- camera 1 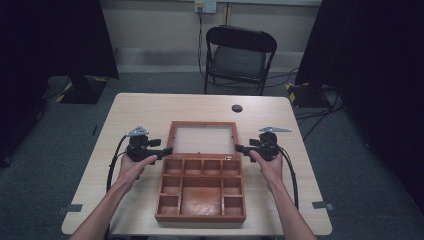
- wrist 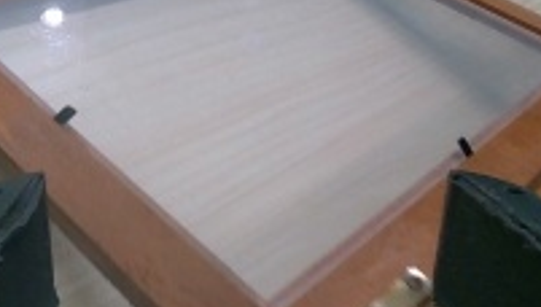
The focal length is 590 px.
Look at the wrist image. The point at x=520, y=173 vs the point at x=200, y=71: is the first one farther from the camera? nope
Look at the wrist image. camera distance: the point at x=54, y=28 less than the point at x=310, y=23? yep
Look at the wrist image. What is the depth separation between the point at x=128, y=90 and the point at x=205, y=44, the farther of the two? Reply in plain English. by 41mm
